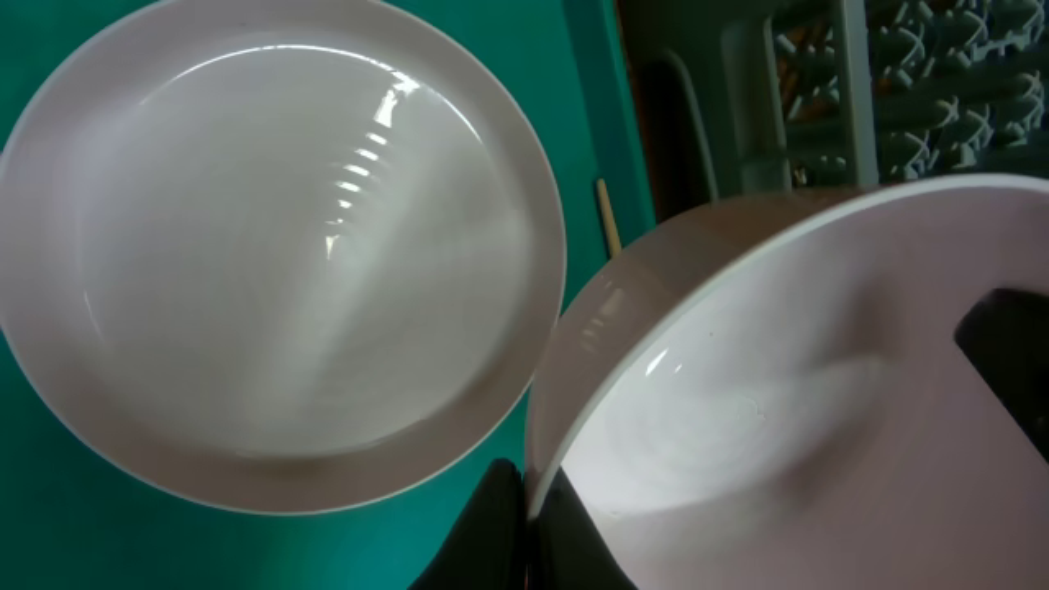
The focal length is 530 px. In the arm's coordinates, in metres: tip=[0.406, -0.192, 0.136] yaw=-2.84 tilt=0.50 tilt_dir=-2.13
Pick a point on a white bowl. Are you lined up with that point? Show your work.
White bowl: pixel (282, 230)
Going straight down, the gripper lands at: (396, 332)
Gap right in the image ~ -0.041 m
Gap up in the image ~ 0.042 m
Image right, in the arm's axes = (cos(yaw), sin(yaw)) = (cos(-2.84), sin(-2.84)) = (-0.955, -0.297)
Image up, in the arm's axes = (-sin(yaw), cos(yaw)) = (0.297, -0.955)
Move = gap right * image right + gap up * image up = -0.041 * (-0.955, -0.297) + 0.042 * (0.297, -0.955) = (0.052, -0.028) m
Goal = tip + move = (0.406, -0.192) + (0.052, -0.028) = (0.458, -0.220) m
Distance to move = sqrt(0.052**2 + (-0.028)**2) = 0.059 m
Lined up (within 0.02 m)? 0.059 >= 0.02, so no
